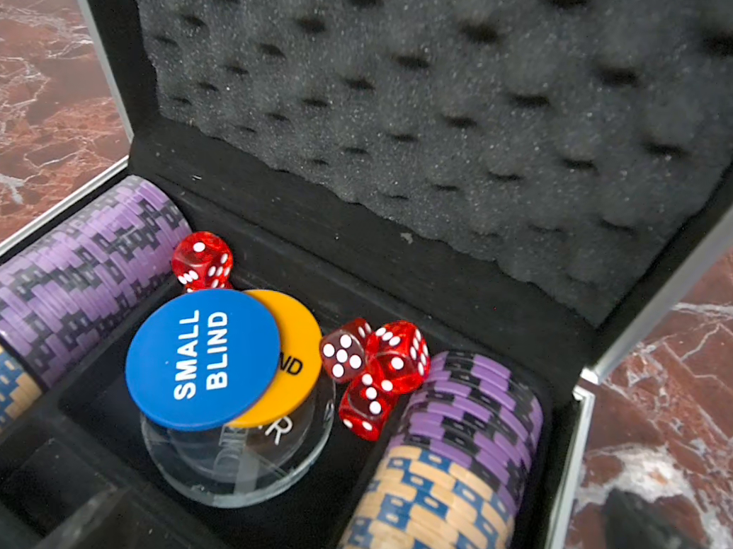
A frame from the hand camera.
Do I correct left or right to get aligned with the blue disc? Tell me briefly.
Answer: Left.
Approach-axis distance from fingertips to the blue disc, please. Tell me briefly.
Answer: Around 2.5 inches to go.
